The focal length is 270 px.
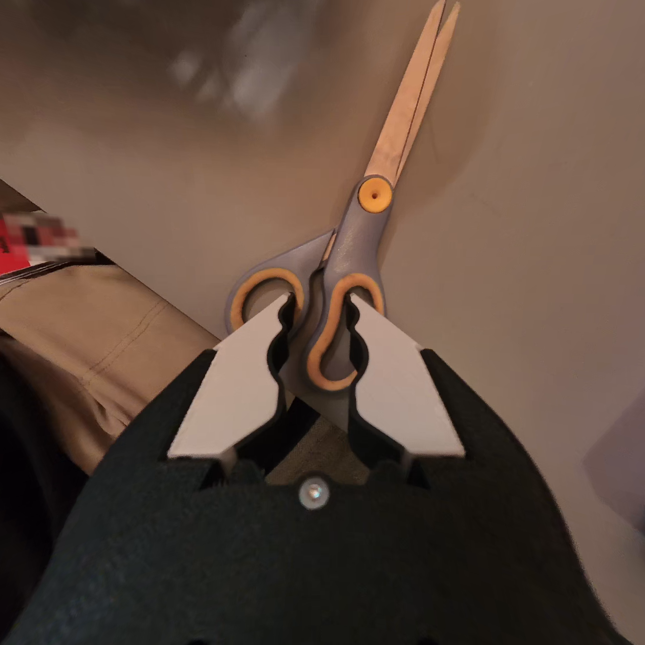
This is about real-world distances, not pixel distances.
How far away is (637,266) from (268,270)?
224 mm

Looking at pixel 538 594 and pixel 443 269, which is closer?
pixel 538 594

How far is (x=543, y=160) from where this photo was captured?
15.4cm

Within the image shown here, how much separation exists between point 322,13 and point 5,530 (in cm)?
34.2

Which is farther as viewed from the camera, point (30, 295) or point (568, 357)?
point (30, 295)

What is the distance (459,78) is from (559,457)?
241mm

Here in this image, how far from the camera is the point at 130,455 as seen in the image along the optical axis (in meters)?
0.062

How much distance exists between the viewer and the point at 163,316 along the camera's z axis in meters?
0.234

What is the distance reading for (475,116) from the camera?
149 mm

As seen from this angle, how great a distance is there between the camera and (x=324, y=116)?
0.145 m

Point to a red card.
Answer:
(14, 251)

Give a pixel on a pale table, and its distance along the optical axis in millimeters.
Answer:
(523,244), 161 millimeters

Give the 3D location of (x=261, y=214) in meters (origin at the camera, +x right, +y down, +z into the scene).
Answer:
(-0.034, -0.060, 0.150)

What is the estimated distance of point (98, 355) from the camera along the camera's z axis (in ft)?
0.718

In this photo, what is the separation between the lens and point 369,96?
0.145 m

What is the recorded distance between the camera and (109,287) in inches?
8.93

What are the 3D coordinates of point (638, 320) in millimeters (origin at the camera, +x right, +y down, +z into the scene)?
(200, -1, 171)

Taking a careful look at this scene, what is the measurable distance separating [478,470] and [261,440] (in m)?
0.051

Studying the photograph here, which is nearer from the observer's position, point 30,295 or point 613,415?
point 613,415
